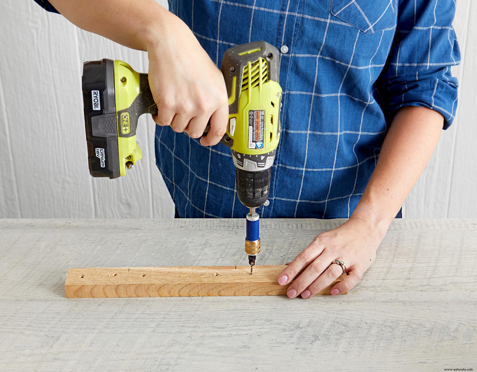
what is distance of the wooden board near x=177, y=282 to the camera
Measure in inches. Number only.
31.6

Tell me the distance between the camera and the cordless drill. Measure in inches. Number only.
30.0

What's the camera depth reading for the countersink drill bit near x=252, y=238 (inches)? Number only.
31.7

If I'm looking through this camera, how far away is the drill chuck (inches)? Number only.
30.9

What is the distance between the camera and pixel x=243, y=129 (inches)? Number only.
29.8

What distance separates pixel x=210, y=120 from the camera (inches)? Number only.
29.4

